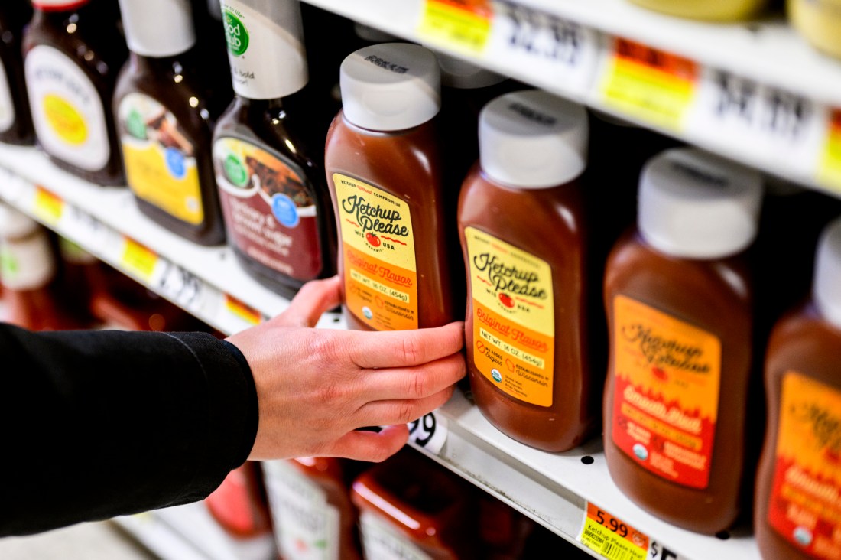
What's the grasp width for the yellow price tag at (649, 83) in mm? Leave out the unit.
41
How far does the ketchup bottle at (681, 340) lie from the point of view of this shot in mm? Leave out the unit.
707
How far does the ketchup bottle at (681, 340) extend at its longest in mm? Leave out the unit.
186
